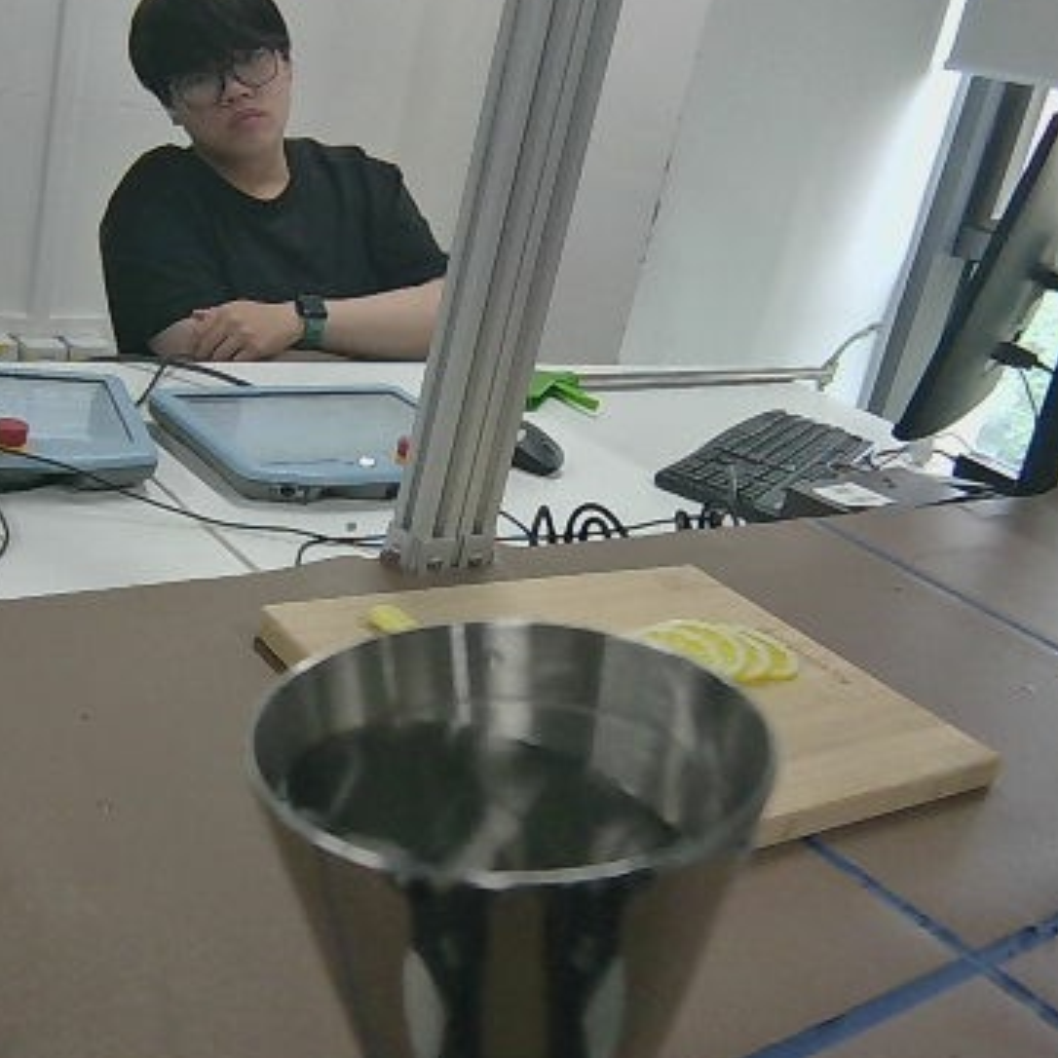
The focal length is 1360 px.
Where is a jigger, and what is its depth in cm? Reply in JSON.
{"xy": [512, 808], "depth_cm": 19.3}
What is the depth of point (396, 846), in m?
0.185
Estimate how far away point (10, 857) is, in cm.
51.1
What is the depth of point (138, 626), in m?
0.697
